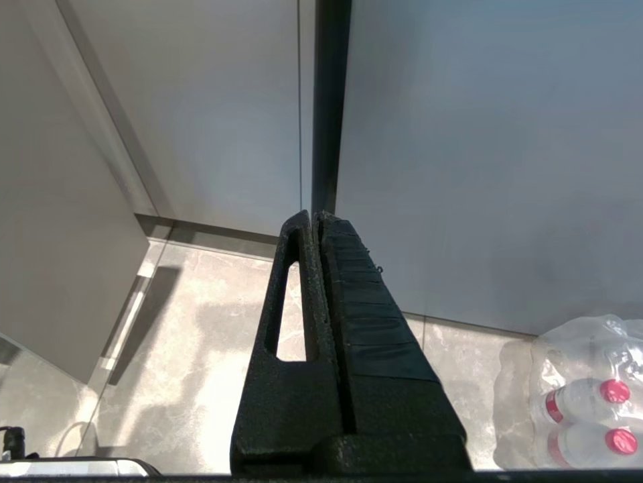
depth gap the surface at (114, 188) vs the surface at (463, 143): 9 inches.
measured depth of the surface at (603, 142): 16 inches.
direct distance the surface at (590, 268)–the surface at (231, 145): 20 inches.
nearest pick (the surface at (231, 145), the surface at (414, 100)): The surface at (414, 100).
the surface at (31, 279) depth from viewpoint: 20 inches.
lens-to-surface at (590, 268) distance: 22 inches.
